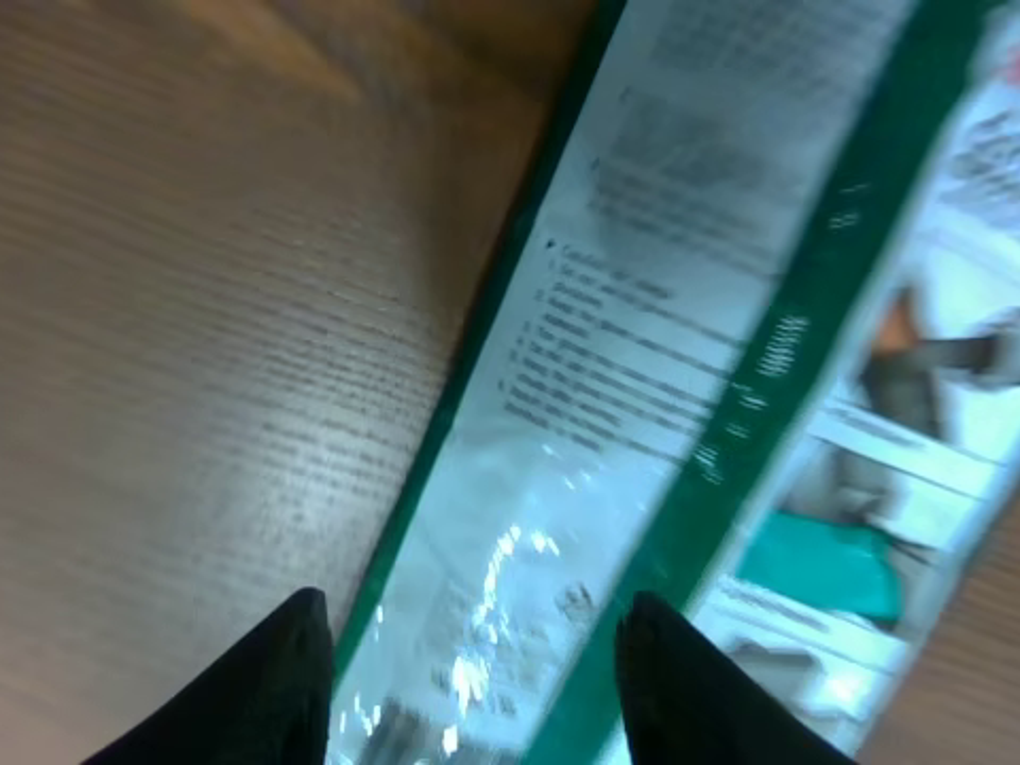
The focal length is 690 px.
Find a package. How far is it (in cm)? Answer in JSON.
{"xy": [810, 290], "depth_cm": 14.6}
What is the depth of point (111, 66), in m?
0.15
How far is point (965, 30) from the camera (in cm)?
14.0
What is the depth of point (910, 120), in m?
0.14
